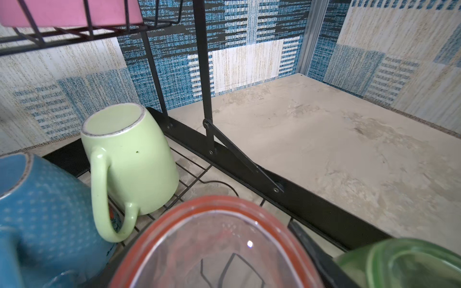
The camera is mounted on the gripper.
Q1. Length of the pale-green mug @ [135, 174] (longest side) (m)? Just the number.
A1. 0.114

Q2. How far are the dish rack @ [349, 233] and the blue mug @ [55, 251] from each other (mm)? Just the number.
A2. 250

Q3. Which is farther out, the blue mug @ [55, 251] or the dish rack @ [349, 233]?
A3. dish rack

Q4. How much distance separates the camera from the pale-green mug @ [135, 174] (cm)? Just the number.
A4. 15.6

